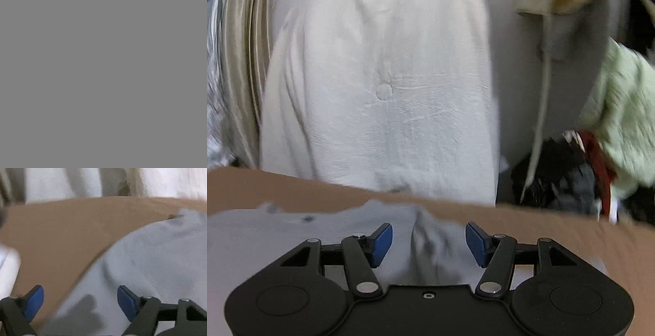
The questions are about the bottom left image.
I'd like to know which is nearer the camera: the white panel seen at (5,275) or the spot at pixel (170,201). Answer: the white panel seen at (5,275)
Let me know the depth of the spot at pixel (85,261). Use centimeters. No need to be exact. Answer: 28 cm
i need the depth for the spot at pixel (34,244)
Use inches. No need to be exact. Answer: 12 in
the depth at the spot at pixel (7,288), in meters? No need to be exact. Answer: 0.21 m
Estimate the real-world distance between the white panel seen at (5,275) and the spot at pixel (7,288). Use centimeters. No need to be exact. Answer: 2 cm
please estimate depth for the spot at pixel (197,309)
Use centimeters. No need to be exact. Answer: 9 cm
